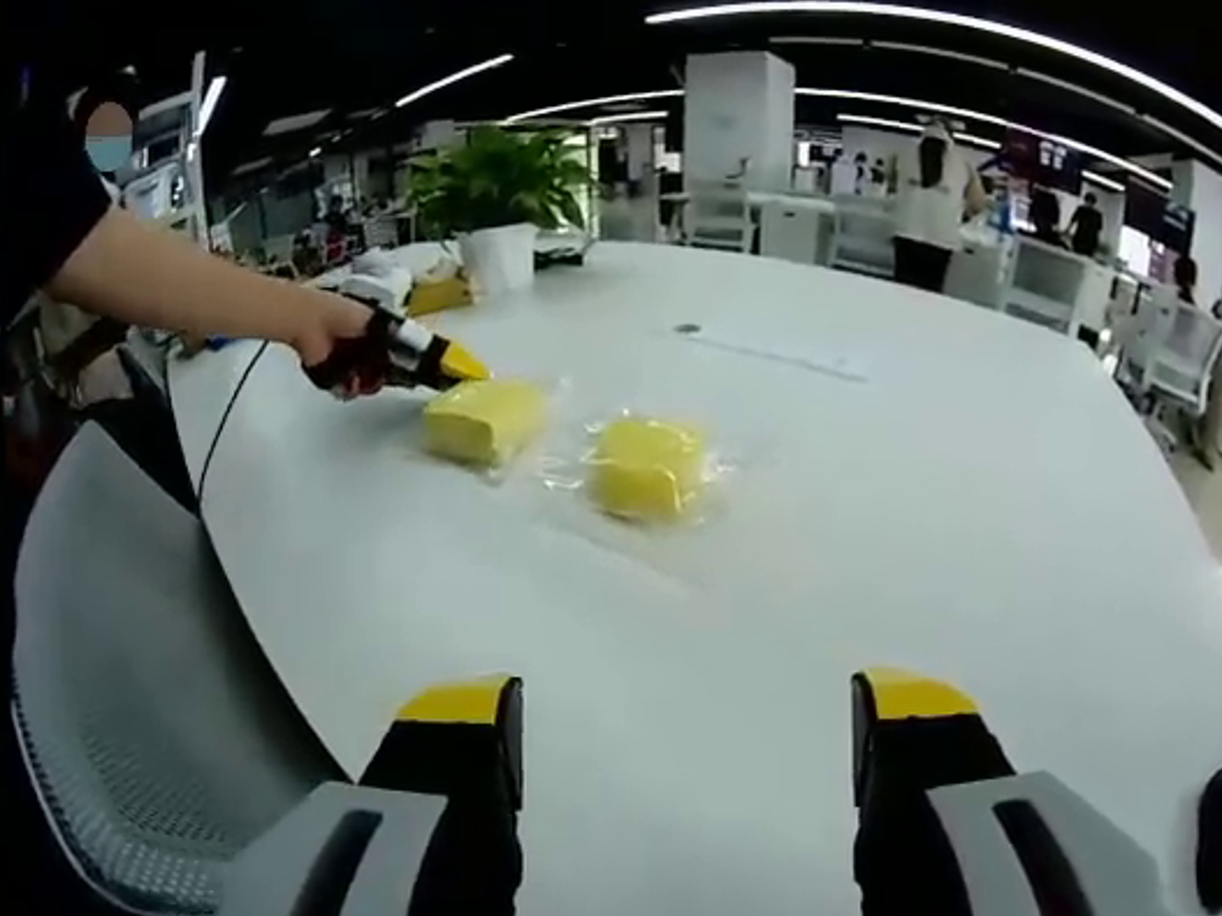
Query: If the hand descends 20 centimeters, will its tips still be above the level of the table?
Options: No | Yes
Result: No
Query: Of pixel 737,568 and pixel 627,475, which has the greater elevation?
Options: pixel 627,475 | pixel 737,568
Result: pixel 627,475
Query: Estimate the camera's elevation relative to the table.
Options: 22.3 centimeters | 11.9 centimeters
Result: 22.3 centimeters
